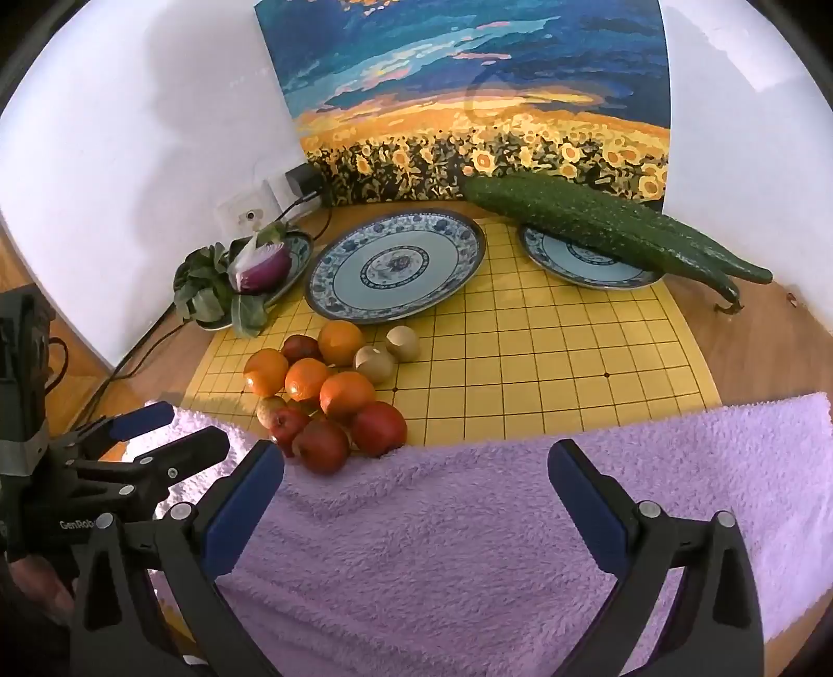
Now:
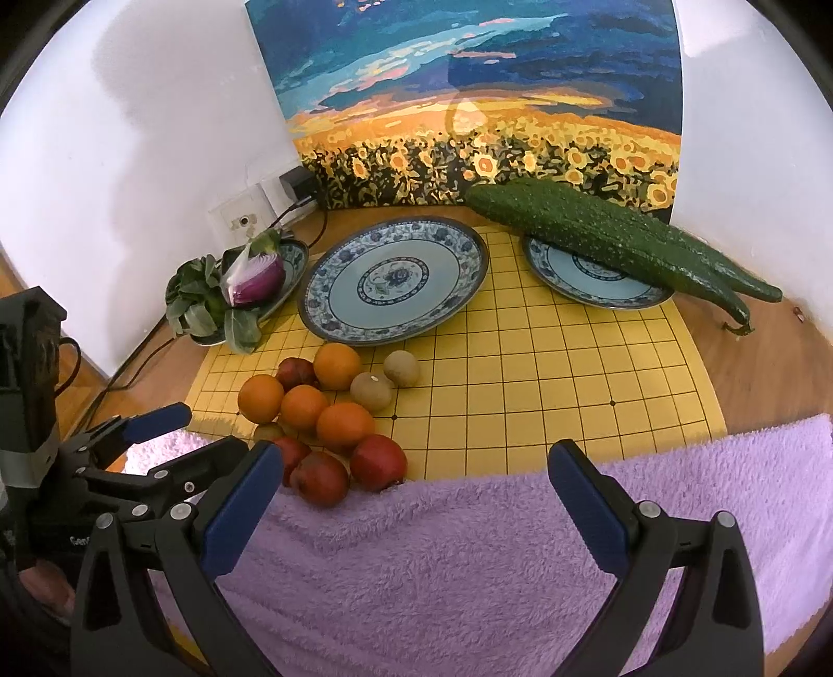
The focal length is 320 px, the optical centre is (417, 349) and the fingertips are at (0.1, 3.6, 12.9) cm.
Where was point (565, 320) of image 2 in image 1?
[559, 300]
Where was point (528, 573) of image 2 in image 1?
[527, 536]
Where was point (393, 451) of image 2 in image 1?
[393, 417]
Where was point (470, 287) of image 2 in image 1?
[468, 270]
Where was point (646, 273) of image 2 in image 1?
[636, 255]
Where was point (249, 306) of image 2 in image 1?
[256, 292]
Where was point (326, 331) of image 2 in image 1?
[331, 312]
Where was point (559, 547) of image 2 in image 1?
[558, 510]
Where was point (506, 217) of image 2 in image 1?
[502, 208]
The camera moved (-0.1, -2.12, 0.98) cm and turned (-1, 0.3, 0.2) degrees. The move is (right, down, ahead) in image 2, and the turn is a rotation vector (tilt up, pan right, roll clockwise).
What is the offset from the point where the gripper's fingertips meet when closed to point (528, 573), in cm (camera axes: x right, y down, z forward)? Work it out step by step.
In image 1: (527, 536)
Lens distortion: too large to triangulate
Depth by eye: about 12.2 cm
Right of the camera: about 5.4 cm
Down from the camera: about 11.0 cm
From the fingertips = (right, down, depth) - fingertips = (5.4, 11.0, 12.2) - (0.1, 3.6, 12.9) = (5.3, 7.4, -0.7) cm
Is that point where the fingertips would close? no
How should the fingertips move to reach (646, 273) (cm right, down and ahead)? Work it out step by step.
In image 1: (636, 255)
Lens distortion: too large to triangulate
Depth by eye: about 19.7 cm
Right of the camera: about 17.8 cm
Down from the camera: about -5.9 cm
From the fingertips = (right, down, depth) - fingertips = (17.8, -5.9, 19.7) - (0.1, 3.6, 12.9) = (17.7, -9.5, 6.8) cm
Is that point where the fingertips would close? no
